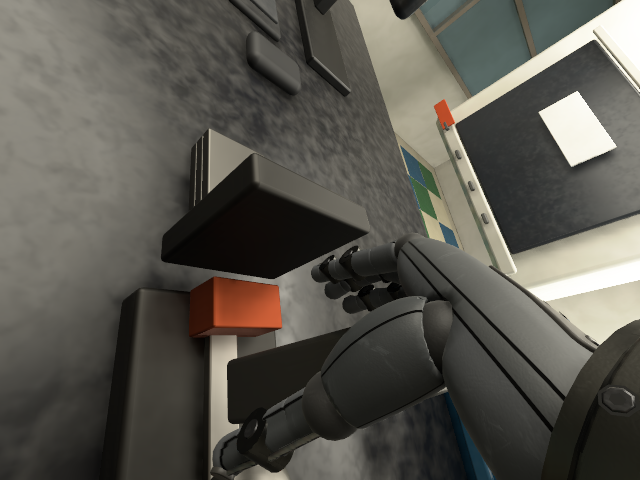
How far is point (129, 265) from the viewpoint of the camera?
0.407m

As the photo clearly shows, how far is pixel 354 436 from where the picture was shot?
22.90 inches

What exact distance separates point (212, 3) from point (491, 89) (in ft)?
8.045

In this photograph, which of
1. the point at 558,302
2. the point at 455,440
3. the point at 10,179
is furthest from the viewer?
the point at 558,302

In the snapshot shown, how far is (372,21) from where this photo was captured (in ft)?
10.616

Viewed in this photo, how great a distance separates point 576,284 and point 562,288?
91 millimetres

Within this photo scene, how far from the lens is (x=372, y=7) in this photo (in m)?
3.111

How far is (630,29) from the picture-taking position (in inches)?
76.73

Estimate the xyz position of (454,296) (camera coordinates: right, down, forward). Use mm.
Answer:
(34, 14, 77)

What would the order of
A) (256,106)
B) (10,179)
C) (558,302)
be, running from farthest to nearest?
(558,302)
(256,106)
(10,179)

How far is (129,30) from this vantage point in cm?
56.2

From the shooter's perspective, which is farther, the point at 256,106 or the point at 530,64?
the point at 530,64

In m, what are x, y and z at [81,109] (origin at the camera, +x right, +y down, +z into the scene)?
(-0.345, -0.189, 0.441)

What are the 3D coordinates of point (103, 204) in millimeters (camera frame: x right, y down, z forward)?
(-293, -48, 413)

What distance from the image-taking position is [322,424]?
0.083 metres

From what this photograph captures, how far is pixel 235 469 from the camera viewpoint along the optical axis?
100mm

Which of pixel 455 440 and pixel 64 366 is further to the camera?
pixel 455 440

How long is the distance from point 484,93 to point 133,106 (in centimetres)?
279.2

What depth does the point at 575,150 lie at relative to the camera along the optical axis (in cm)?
188.0

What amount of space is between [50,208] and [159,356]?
0.737ft

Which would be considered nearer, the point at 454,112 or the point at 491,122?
the point at 491,122

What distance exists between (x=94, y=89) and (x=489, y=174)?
2419 millimetres

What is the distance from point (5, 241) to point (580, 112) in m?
2.645
